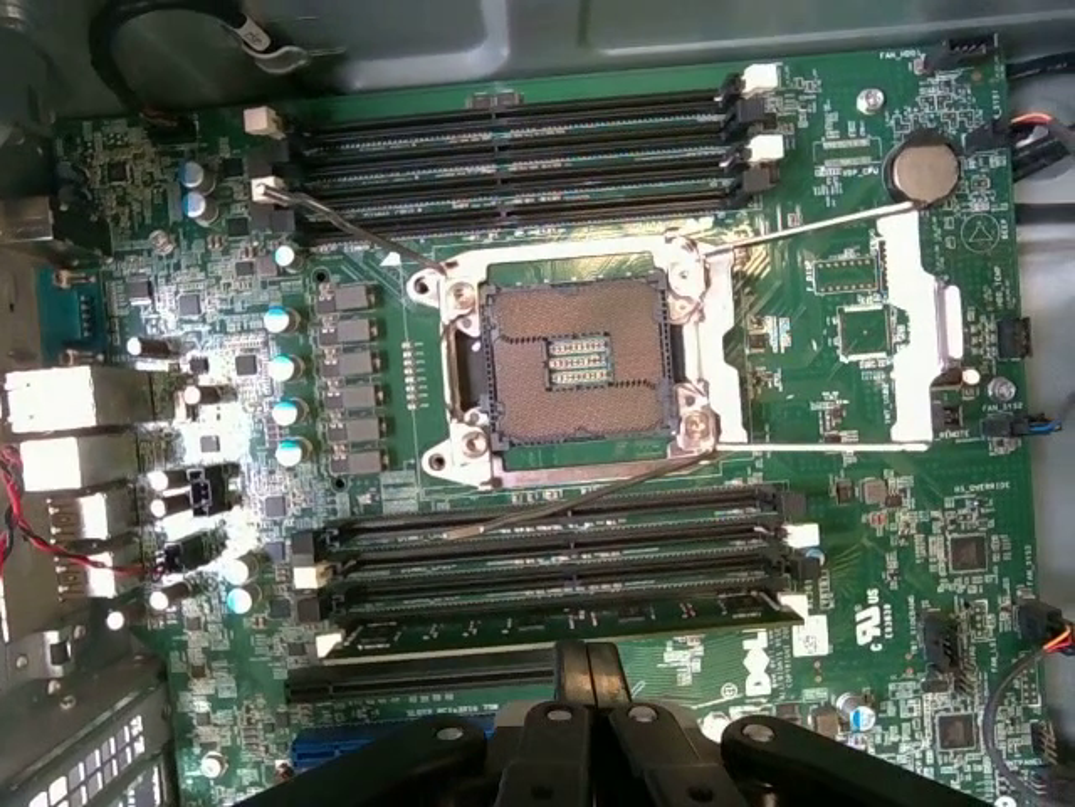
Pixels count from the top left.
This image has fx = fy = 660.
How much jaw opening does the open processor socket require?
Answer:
roughly 8.6 cm
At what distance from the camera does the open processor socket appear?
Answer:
roughly 21.2 cm
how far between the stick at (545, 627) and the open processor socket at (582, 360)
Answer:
roughly 8.3 cm
